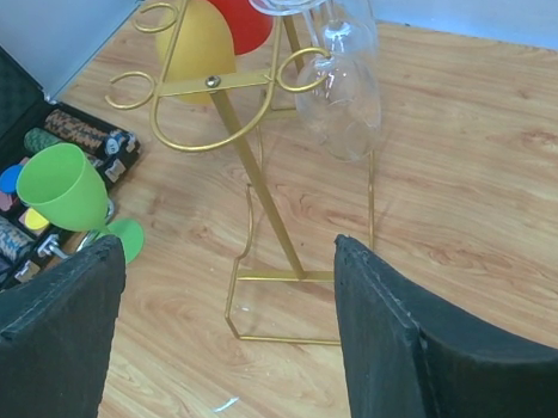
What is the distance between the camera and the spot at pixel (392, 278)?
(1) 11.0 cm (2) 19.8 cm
1
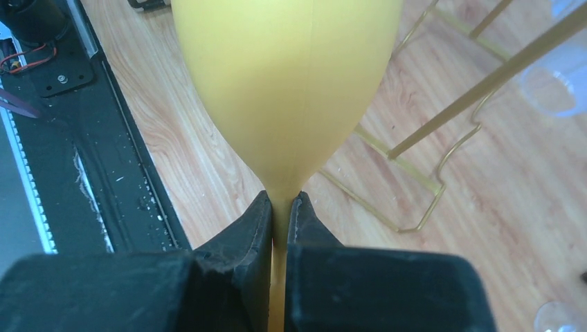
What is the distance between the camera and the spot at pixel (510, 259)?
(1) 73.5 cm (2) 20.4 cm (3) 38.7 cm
3
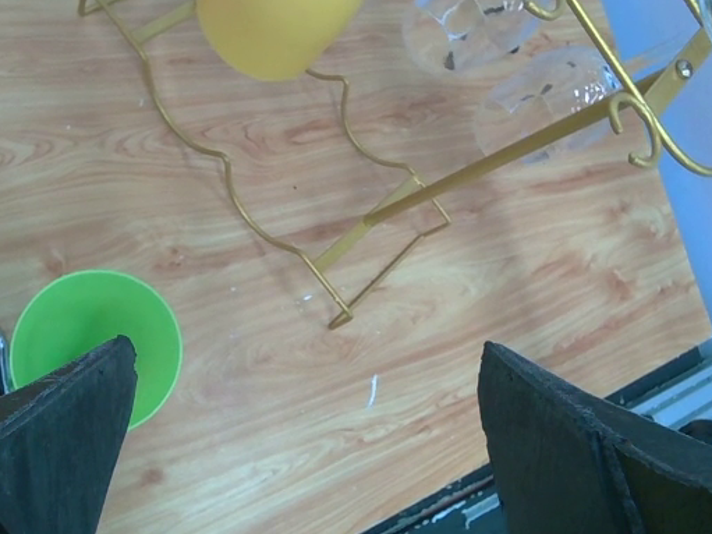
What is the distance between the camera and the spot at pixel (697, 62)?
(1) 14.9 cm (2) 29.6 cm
2
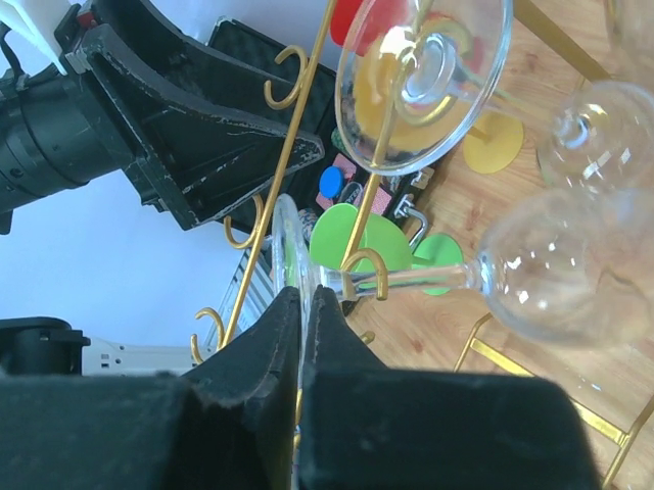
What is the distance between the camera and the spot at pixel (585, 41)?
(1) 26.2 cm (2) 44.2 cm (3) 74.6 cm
2
